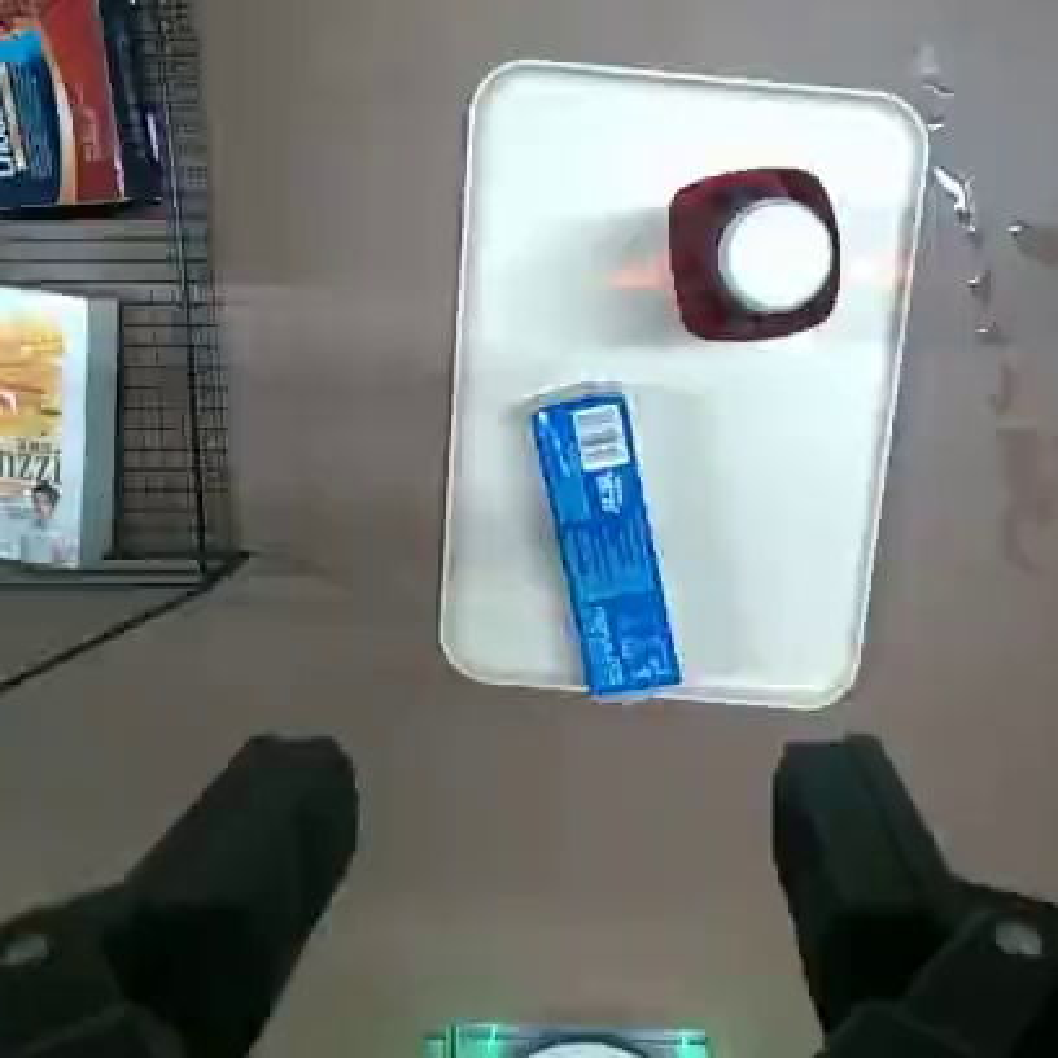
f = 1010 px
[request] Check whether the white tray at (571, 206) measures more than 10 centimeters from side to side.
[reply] Yes.
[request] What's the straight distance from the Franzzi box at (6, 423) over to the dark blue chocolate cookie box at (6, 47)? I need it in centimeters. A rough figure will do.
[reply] About 20 centimeters, straight-line.
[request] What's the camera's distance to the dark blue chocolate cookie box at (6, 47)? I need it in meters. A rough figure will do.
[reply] Looks like 0.51 meters.
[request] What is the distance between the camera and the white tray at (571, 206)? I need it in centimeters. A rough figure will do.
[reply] Depth: 59 centimeters.
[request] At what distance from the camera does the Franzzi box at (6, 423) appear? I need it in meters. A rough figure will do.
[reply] That's 0.56 meters.
